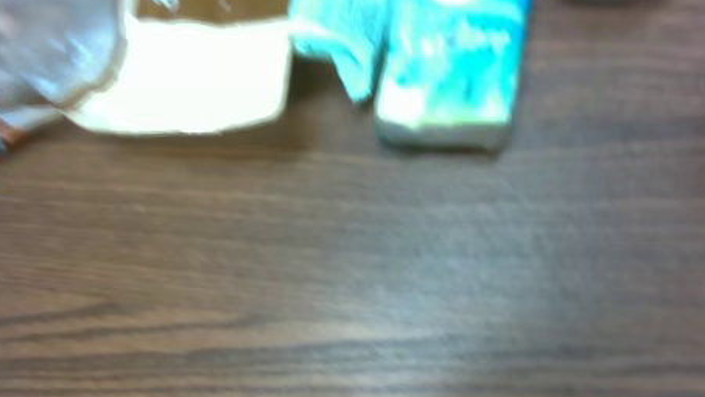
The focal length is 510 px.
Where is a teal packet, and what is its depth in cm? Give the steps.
Location: (448, 83)
Endpoints: (388, 56), (519, 75)
Apparent size = √((519 - 388)² + (75 - 56)²) = 132 px
Actual size ≈ 4.9 cm
Depth = focal length · actual size / apparent size = 510 · 4.9 / 132 = 18.9 cm
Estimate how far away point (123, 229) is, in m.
0.247
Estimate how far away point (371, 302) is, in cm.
20.9
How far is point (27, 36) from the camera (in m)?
0.233
